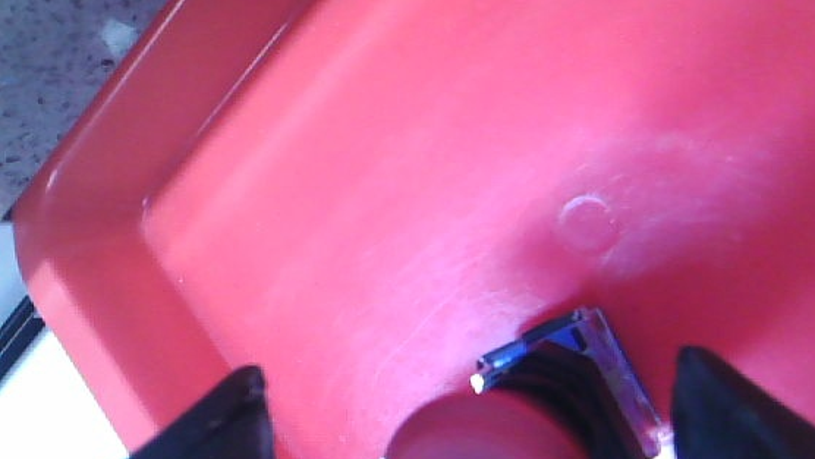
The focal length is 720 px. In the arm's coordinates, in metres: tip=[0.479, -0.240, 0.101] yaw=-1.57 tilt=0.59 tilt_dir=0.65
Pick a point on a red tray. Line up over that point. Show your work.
Red tray: at (427, 119)
Going straight down, the gripper lands at: (482, 414)
Gap right in the image ~ -0.041 m
Gap up in the image ~ 0.067 m
Image right, in the arm's axes = (cos(yaw), sin(yaw)) = (cos(-1.57), sin(-1.57)) = (0.001, -1.000)
Image up, in the arm's axes = (-sin(yaw), cos(yaw)) = (1.000, 0.001)
Move = gap right * image right + gap up * image up = -0.041 * (0.001, -1.000) + 0.067 * (1.000, 0.001) = (0.067, 0.041) m
Goal = tip + move = (0.479, -0.240) + (0.067, 0.041) = (0.546, -0.199) m
Distance to move = sqrt(0.067**2 + 0.041**2) = 0.079 m
Lined up before moving (within 0.02 m)? 0.079 >= 0.02, so no
